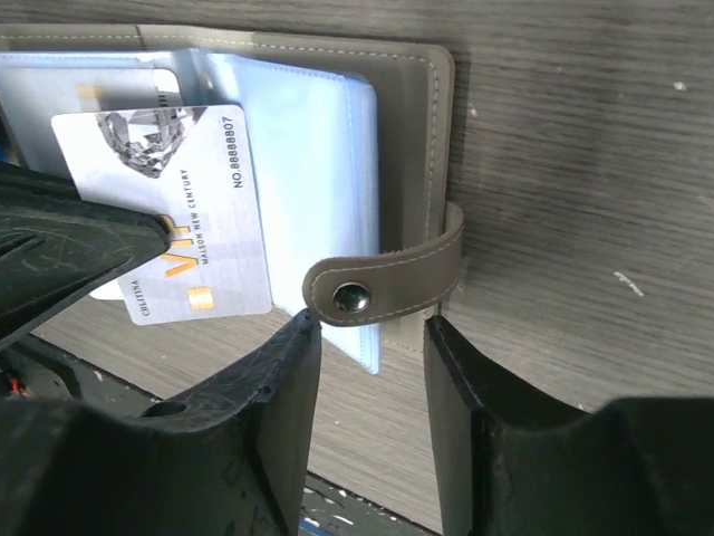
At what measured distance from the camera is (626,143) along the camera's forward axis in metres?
0.11

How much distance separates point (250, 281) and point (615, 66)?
5.38 inches

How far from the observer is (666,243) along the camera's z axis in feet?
0.38

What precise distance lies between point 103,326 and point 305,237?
0.672ft

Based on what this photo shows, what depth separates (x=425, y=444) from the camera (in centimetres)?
20.9

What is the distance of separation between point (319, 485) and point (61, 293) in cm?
18.1

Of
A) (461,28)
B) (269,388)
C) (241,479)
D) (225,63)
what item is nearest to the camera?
(241,479)

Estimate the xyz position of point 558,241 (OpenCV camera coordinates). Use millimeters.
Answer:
(55, -7, 129)

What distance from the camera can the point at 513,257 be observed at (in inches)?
5.45

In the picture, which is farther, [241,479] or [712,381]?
[712,381]

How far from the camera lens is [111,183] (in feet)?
0.51

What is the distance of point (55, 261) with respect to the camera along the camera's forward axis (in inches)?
6.20

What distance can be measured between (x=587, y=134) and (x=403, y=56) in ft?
0.16

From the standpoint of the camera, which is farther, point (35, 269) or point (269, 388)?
point (35, 269)

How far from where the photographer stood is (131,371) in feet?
1.04

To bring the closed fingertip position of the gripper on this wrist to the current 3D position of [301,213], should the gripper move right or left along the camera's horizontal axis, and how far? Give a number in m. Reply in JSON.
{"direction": "left", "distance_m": 0.022}

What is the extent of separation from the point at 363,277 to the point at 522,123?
55mm

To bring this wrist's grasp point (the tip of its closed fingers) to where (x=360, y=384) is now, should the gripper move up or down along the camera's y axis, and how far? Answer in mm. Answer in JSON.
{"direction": "down", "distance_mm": 33}

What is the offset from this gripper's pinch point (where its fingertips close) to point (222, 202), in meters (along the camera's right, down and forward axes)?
(-0.049, -0.039, 0.015)

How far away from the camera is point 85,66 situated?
0.472 ft

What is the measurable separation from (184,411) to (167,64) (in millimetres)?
111

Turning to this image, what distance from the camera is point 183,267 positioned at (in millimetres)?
179

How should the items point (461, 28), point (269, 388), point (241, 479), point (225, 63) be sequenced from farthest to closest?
point (225, 63), point (461, 28), point (269, 388), point (241, 479)

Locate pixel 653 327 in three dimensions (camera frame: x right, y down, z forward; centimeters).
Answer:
(8.2, 1.7, 12.9)

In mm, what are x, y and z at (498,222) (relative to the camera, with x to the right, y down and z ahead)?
(40, -13, 135)

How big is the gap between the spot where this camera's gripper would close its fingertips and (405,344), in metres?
0.04
